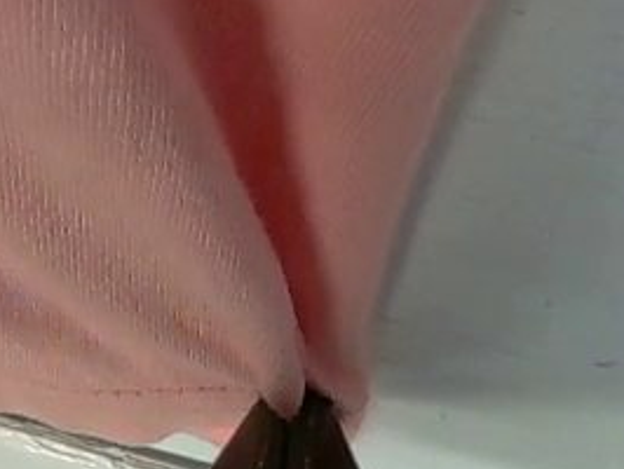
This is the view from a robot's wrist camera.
From the camera's viewpoint, is the point at x=10, y=371 closer in than the point at x=95, y=207?
Answer:
no
What's the range from the camera to the point at x=432, y=409? Report lengths in cm. Leave out the unit.
Answer:
15.4
What is the distance between the camera and the point at x=383, y=240? Report lengths in cm. Leave out the unit.
Answer:
11.5
How far away does the point at x=533, y=315 sit from the point where this was shot? Report lengths in cm. Leave out the unit.
Answer:
12.6
